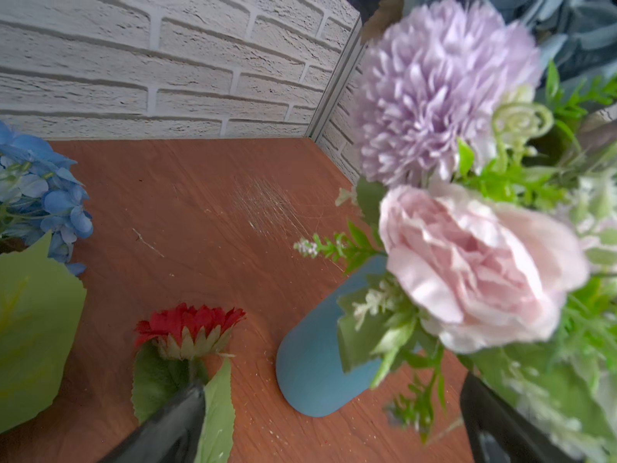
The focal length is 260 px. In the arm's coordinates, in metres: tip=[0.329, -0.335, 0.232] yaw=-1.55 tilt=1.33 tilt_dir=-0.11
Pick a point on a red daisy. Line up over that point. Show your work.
Red daisy: pixel (189, 325)
Going straight down, the gripper lands: below the picture
Gap right in the picture ≈ -0.062 m
Gap up in the picture ≈ 0.088 m
Picture right, in the arm's axes = (cos(yaw), sin(yaw)) = (cos(-1.55), sin(-1.55)) = (0.021, -1.000)
Picture up, in the arm's axes = (-sin(yaw), cos(yaw)) = (1.000, 0.021)
Move = gap right * picture right + gap up * picture up = -0.062 * (0.021, -1.000) + 0.088 * (1.000, 0.021) = (0.087, 0.064) m
Goal = tip + move = (0.329, -0.335) + (0.087, 0.064) = (0.416, -0.271) m
Length of the move = sqrt(0.087^2 + 0.064^2) = 0.108 m
Lined up already (within 0.02 m)? 0.108 >= 0.02, so no
